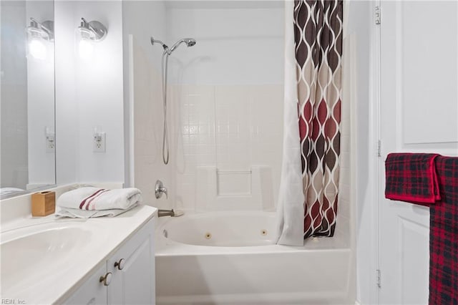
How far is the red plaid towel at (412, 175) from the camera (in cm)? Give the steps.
Edges: (385, 179), (438, 179)
Physical span ≈ 21.1 cm
Span in the image = 438 - 385 = 53 px
Focal length ≈ 240 px
Distance from the camera = focal length · physical span / span in the image = 240 · 21.1 / 53 = 95.5 cm
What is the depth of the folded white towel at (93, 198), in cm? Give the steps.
Edges: (57, 198), (140, 198)
Physical span ≈ 32.5 cm
Span in the image = 140 - 57 = 83 px
Distance from the camera = focal length · physical span / span in the image = 240 · 32.5 / 83 = 94.0 cm
